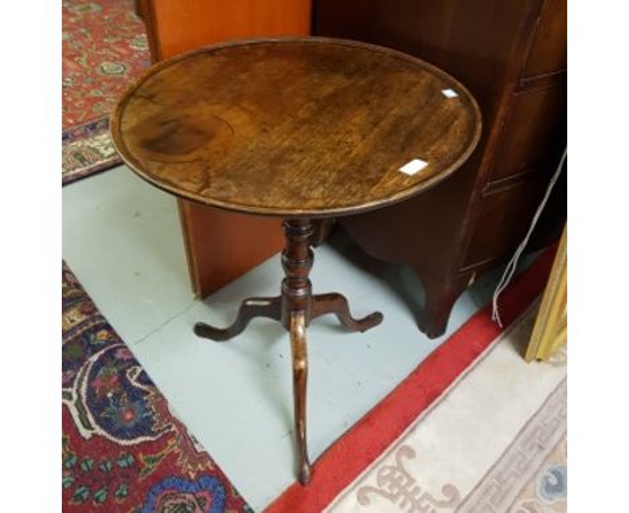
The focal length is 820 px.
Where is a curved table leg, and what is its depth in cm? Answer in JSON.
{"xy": [300, 391], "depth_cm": 153.9}
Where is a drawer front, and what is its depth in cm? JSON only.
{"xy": [531, 133], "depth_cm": 152.8}
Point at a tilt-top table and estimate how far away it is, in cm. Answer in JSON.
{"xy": [293, 151], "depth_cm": 127.3}
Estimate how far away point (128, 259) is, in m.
1.981
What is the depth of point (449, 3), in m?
1.428
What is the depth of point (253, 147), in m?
1.275
